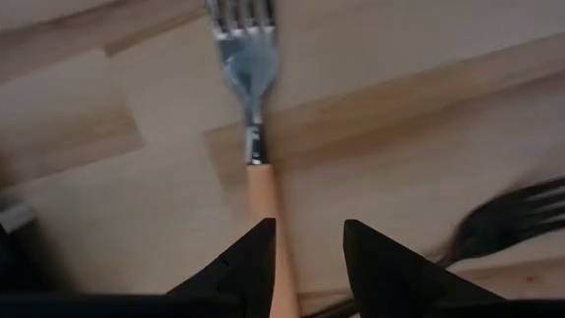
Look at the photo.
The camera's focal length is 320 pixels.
Compared with the fingertips, the orange-handled metal fork located at 260,186 sits off to the side by two centimetres left.
Measured along the approach axis, the fingertips are short of the orange-handled metal fork located at 260,186 by four centimetres.
The depth of the black fork located at 519,212 is thirteen centimetres.
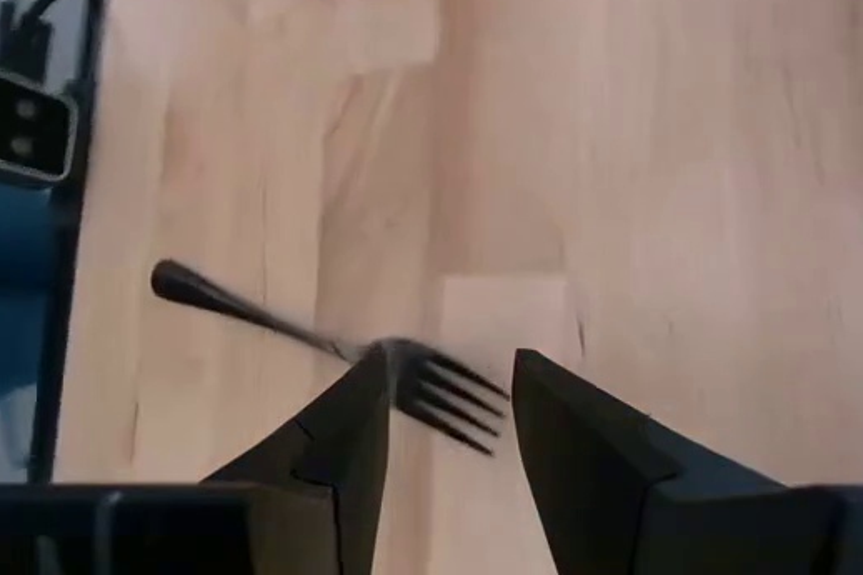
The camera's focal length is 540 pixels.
Compared with the fingertips, the fork located at 295,332 sits off to the side by five centimetres left.
Measured along the approach axis, the fingertips are short of the fork located at 295,332 by nine centimetres.
